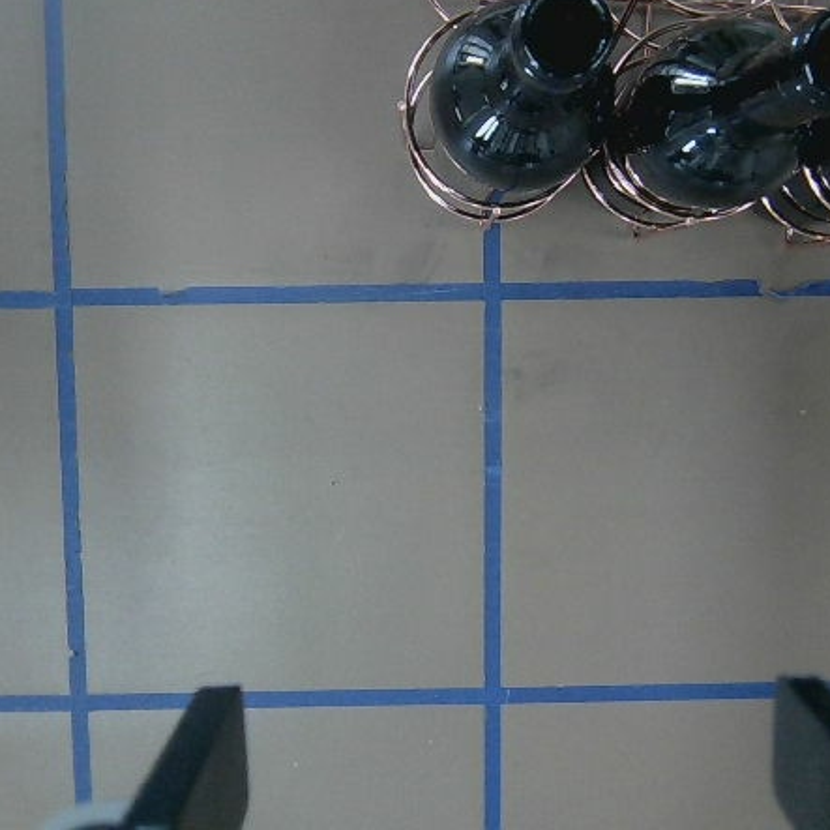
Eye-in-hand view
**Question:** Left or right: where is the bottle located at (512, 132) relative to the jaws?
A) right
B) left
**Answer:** A

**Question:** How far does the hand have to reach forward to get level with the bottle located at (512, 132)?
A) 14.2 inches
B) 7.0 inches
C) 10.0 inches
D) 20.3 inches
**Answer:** B

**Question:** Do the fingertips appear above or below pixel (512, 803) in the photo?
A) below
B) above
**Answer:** B

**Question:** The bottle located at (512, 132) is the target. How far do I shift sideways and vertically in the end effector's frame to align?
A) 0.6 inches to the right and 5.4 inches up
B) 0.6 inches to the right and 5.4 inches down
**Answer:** A

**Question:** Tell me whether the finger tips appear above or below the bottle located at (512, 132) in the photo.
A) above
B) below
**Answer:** B

